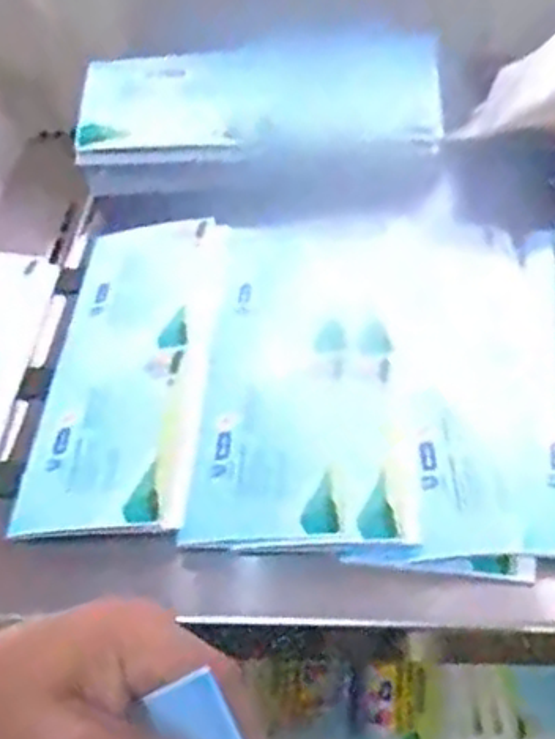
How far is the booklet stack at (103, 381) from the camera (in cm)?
68.2
